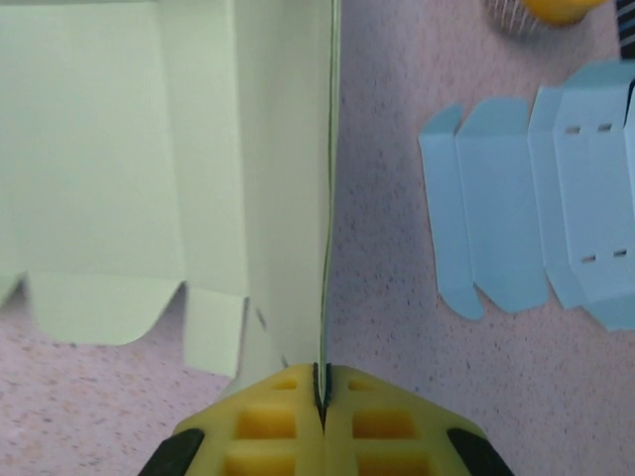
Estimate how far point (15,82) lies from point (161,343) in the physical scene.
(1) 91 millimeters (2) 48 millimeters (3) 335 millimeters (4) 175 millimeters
4
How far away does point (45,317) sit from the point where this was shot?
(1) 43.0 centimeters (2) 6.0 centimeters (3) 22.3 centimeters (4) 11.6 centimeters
3
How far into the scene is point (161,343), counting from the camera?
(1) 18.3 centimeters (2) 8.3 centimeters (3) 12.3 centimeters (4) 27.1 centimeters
4
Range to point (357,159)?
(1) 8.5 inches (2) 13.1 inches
2
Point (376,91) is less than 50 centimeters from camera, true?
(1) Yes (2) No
1
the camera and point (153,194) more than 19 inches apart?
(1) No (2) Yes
1
